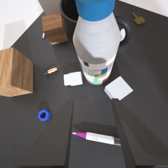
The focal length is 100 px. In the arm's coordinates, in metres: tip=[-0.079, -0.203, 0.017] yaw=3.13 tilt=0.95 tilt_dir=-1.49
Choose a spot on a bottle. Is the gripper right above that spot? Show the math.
Bottle: at (96, 38)
Going straight down, the gripper lands at: (94, 104)
Offset right in the image ~ 0.007 m
Offset up in the image ~ 0.049 m
Image right, in the arm's axes = (cos(yaw), sin(yaw)) = (cos(3.13), sin(3.13)) = (-1.000, 0.012)
Image up, in the arm's axes = (-sin(yaw), cos(yaw)) = (-0.012, -1.000)
Move = offset right * image right + offset up * image up = 0.007 * (-1.000, 0.012) + 0.049 * (-0.012, -1.000) = (-0.008, -0.049) m
New position = tip + move = (-0.079, -0.203) + (-0.008, -0.049) = (-0.087, -0.252) m
Length of the move = sqrt((-0.008)**2 + (-0.049)**2) = 0.050 m
Lined up (within 0.02 m)? 0.050 >= 0.02, so no
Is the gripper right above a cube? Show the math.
Cube: at (118, 88)
Going straight down, the gripper lands at: (94, 104)
Offset right in the image ~ 0.041 m
Offset up in the image ~ 0.023 m
Image right, in the arm's axes = (cos(yaw), sin(yaw)) = (cos(3.13), sin(3.13)) = (-1.000, 0.012)
Image up, in the arm's axes = (-sin(yaw), cos(yaw)) = (-0.012, -1.000)
Move = offset right * image right + offset up * image up = 0.041 * (-1.000, 0.012) + 0.023 * (-0.012, -1.000) = (-0.041, -0.023) m
New position = tip + move = (-0.079, -0.203) + (-0.041, -0.023) = (-0.120, -0.226) m
Length of the move = sqrt((-0.041)**2 + (-0.023)**2) = 0.047 m
Lined up (within 0.02 m)? 0.047 >= 0.02, so no
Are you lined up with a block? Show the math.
Block: at (15, 73)
Going straight down, the gripper lands at: (94, 104)
Offset right in the image ~ -0.139 m
Offset up in the image ~ 0.053 m
Image right, in the arm's axes = (cos(yaw), sin(yaw)) = (cos(3.13), sin(3.13)) = (-1.000, 0.012)
Image up, in the arm's axes = (-sin(yaw), cos(yaw)) = (-0.012, -1.000)
Move = offset right * image right + offset up * image up = -0.139 * (-1.000, 0.012) + 0.053 * (-0.012, -1.000) = (0.138, -0.055) m
New position = tip + move = (-0.079, -0.203) + (0.138, -0.055) = (0.059, -0.258) m
Length of the move = sqrt(0.138**2 + (-0.055)**2) = 0.149 m
Lined up (within 0.02 m)? 0.149 >= 0.02, so no
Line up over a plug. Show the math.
Plug: at (73, 79)
Going straight down, the gripper lands at: (94, 104)
Offset right in the image ~ -0.041 m
Offset up in the image ~ 0.051 m
Image right, in the arm's axes = (cos(yaw), sin(yaw)) = (cos(3.13), sin(3.13)) = (-1.000, 0.012)
Image up, in the arm's axes = (-sin(yaw), cos(yaw)) = (-0.012, -1.000)
Move = offset right * image right + offset up * image up = -0.041 * (-1.000, 0.012) + 0.051 * (-0.012, -1.000) = (0.040, -0.051) m
New position = tip + move = (-0.079, -0.203) + (0.040, -0.051) = (-0.039, -0.254) m
Length of the move = sqrt(0.040**2 + (-0.051)**2) = 0.065 m
Lined up already (within 0.02 m)? 0.065 >= 0.02, so no
